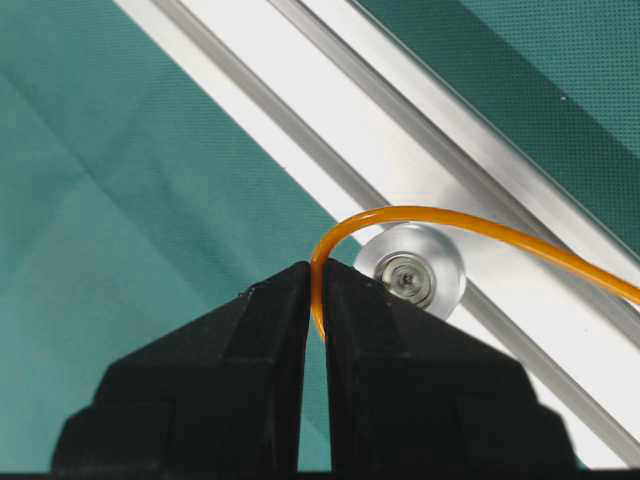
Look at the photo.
1. depth from camera for point x=174, y=350
Roughly is fine. Tell me briefly.
Close to 9 cm.
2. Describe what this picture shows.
A black gripper holds a curved orange cable above a silvery metal strip with grooves and a round metal fitting, with green material on both sides.
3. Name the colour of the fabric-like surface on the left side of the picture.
Dark green
4. Tell me the distance between point x=169, y=199 and the rail @ x=300, y=80. Roughly is fine. Tell me briefly.
Best guess: 9 cm.
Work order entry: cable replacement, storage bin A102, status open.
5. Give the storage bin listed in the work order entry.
The storage bin listed is A102.
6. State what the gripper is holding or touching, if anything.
An orange cable
7. How far off is the rail @ x=300, y=80 from whoever took this picture? Roughly is fine. Tell me briefly.
Roughly 23 cm.
